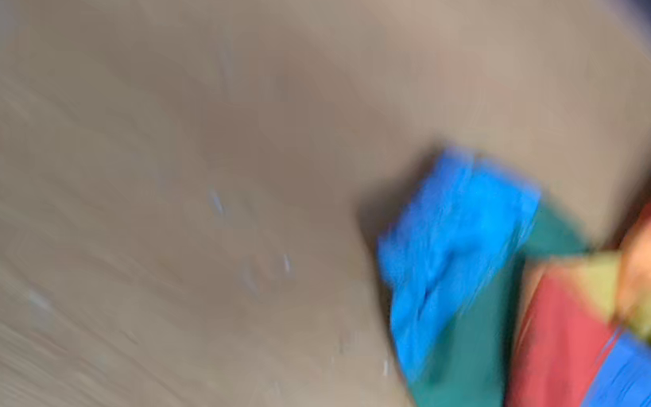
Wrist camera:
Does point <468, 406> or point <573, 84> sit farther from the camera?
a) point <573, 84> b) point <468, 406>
a
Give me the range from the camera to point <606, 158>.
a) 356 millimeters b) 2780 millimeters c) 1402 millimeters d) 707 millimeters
a
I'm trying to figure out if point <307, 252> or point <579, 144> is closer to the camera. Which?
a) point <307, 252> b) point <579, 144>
a
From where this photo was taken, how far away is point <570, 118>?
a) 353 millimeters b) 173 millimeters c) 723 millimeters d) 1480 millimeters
a
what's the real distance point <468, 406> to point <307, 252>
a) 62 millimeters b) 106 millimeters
b
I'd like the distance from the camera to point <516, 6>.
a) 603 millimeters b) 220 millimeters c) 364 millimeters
c
